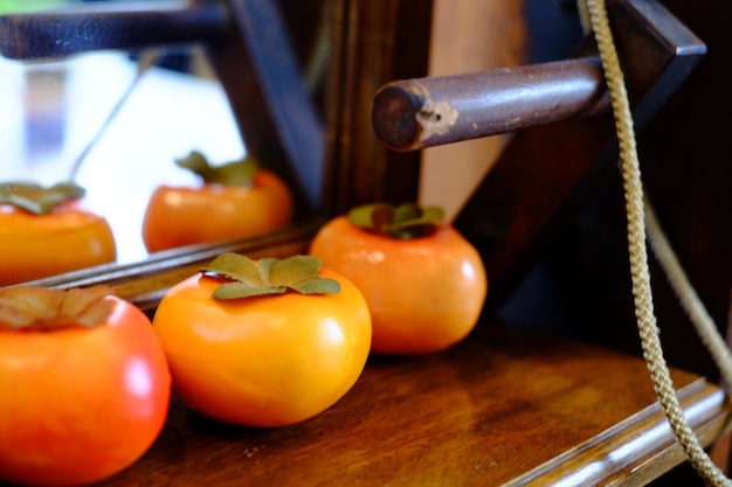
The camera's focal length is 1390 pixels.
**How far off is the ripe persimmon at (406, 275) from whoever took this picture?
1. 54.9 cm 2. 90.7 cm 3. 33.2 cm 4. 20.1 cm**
1

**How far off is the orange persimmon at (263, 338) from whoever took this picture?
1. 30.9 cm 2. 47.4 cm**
2

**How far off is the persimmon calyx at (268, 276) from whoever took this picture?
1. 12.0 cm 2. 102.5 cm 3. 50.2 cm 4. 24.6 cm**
3

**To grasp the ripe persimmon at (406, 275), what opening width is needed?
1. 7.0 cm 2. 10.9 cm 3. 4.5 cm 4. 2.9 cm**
1

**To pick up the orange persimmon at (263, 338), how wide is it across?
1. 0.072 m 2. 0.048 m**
1

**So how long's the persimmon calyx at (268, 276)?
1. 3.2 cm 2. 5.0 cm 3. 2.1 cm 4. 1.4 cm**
2

